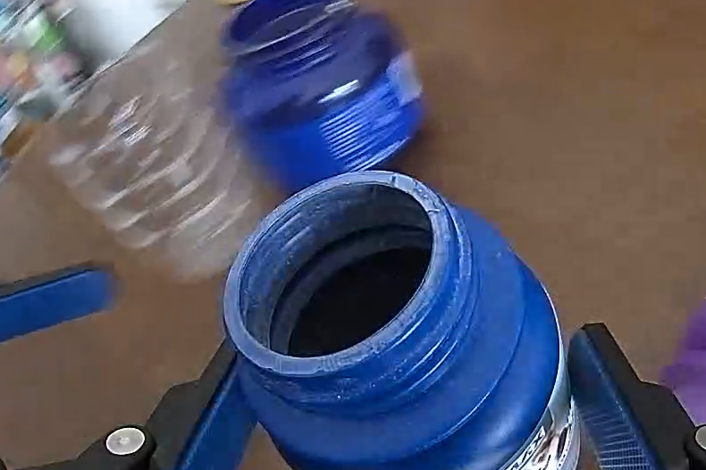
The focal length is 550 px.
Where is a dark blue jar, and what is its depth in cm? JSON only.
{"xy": [322, 85], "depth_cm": 21.5}
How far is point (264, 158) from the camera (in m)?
0.235
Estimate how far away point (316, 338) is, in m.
0.111
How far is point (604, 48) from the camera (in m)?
0.281
